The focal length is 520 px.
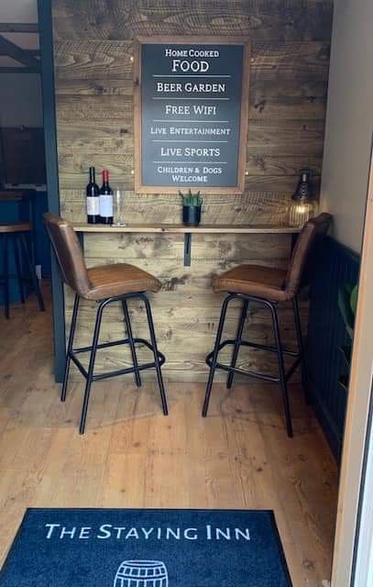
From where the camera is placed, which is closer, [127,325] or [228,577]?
[228,577]

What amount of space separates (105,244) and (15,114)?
3.96 m

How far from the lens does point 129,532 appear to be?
180 centimetres

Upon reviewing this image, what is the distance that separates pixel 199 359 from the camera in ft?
10.0

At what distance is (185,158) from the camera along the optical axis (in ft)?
9.15

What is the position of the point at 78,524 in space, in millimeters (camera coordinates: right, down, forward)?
(-380, 811, 1833)

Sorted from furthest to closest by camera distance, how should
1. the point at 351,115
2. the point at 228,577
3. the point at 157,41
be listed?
the point at 157,41 → the point at 351,115 → the point at 228,577

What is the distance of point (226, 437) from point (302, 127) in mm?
1639

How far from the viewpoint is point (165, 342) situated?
3027 mm

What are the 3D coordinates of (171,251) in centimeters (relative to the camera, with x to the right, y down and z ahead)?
(-8, -24, 294)

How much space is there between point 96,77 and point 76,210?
0.70 meters

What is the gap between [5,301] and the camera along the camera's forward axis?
14.4 ft

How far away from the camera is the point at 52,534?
1781mm

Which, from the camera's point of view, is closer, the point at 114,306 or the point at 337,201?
the point at 337,201

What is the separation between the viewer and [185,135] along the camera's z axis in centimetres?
276

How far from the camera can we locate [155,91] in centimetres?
271

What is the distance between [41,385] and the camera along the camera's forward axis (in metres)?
3.01

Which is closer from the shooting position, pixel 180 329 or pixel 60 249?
pixel 60 249

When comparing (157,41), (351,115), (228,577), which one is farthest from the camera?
(157,41)

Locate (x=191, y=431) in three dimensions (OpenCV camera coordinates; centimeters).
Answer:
(2, 66, 251)

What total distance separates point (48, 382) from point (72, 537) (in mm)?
1403

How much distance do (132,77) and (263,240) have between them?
111 cm

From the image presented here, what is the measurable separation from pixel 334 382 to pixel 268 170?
3.88 ft
